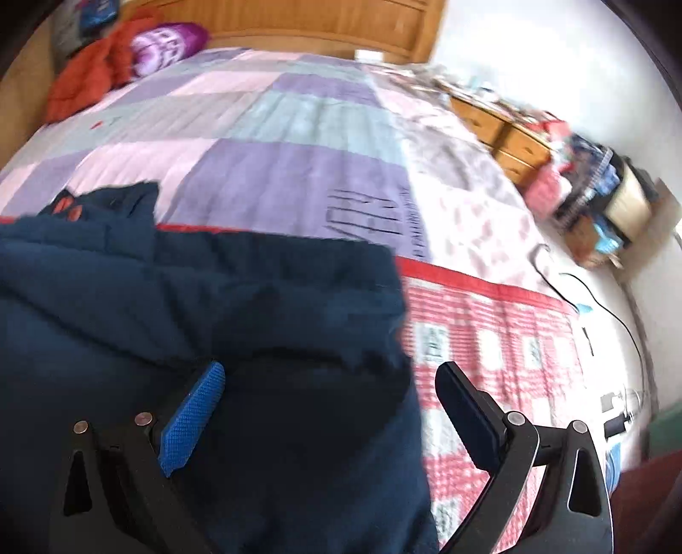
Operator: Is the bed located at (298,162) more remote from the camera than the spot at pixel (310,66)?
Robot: nope
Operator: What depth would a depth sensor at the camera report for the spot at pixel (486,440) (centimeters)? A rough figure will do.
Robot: 7 centimeters
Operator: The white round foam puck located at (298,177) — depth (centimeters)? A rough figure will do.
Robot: I can't tell, because I don't see any white round foam puck.
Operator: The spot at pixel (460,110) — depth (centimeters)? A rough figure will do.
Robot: 105 centimeters
